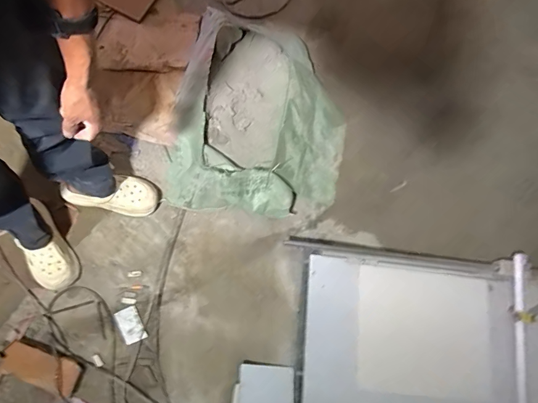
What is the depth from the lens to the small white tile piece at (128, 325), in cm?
105.3
